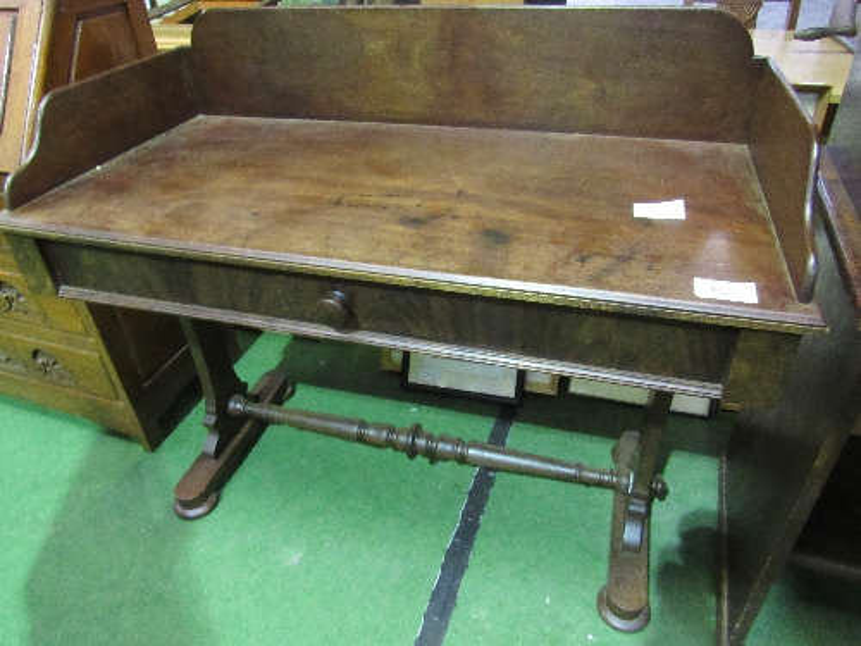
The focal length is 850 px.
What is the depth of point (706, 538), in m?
1.627
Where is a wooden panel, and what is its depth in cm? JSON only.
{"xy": [483, 69], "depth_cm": 143.3}
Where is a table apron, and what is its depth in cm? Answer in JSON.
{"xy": [424, 319], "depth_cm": 114.5}
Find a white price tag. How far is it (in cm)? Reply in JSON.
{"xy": [725, 290], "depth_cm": 102.4}
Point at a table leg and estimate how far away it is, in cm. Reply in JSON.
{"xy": [634, 521], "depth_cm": 156.5}
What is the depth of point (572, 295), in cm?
103.1
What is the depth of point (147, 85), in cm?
149.3
